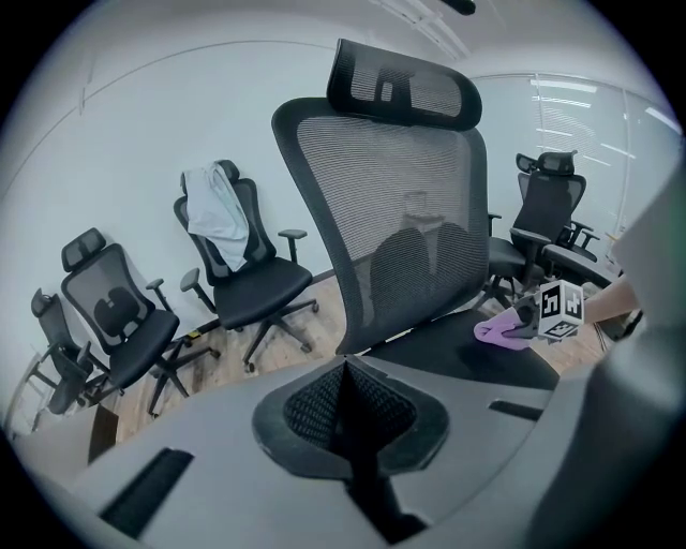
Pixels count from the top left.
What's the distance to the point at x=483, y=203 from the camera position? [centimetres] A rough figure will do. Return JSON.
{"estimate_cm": 33}
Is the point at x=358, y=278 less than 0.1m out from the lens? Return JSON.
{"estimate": false}
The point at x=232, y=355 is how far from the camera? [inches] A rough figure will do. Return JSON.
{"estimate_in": 36}
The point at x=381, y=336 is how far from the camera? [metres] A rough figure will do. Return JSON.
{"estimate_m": 0.34}
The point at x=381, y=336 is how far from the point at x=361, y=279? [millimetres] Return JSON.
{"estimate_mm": 144}
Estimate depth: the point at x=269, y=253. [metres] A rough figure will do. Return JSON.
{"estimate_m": 1.05}
